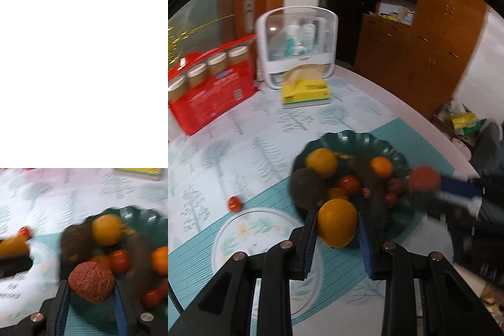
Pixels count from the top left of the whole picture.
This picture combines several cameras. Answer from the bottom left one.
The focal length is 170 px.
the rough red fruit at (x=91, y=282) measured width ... 3.2 cm
